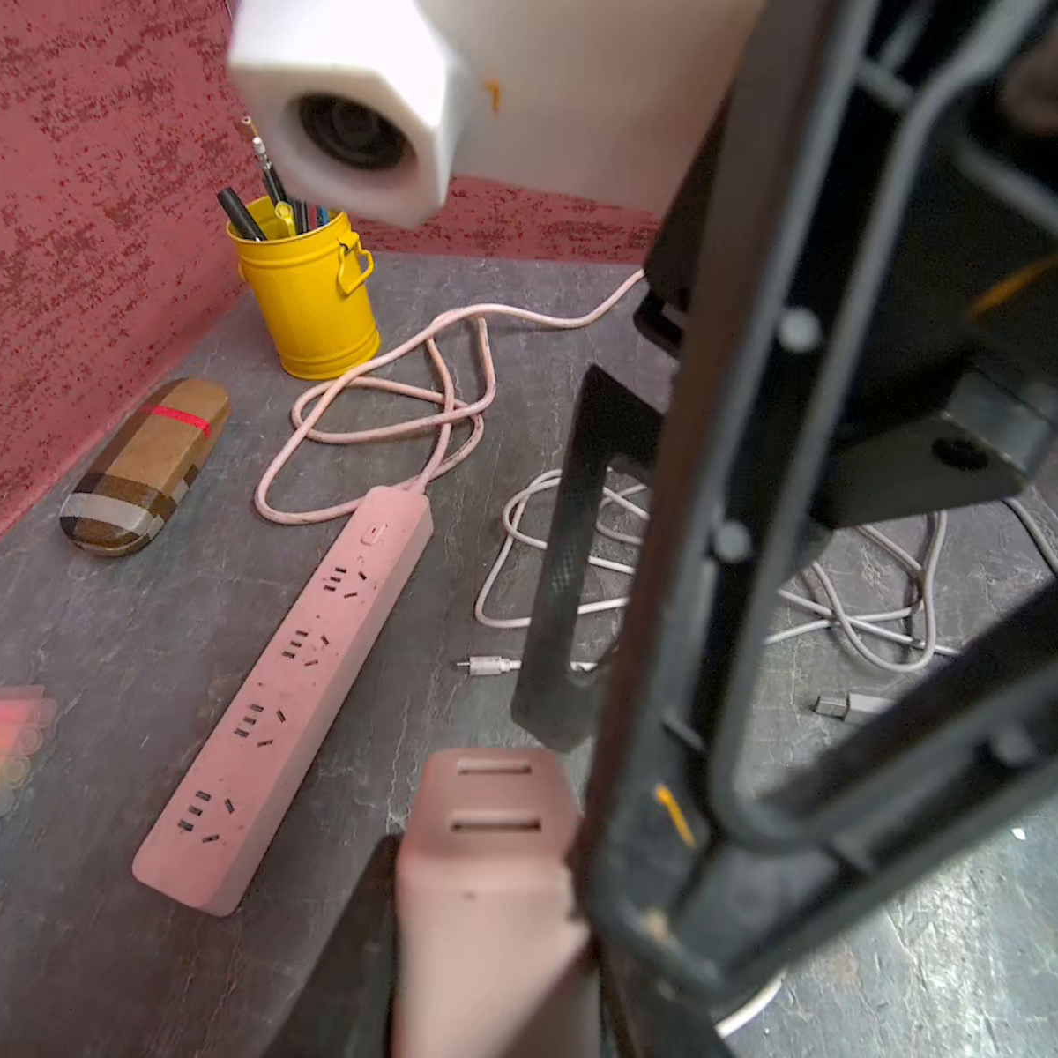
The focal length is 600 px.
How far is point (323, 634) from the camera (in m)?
0.322
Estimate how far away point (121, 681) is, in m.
0.350
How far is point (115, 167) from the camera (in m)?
0.505
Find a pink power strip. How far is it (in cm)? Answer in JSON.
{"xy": [202, 850], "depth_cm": 25.8}
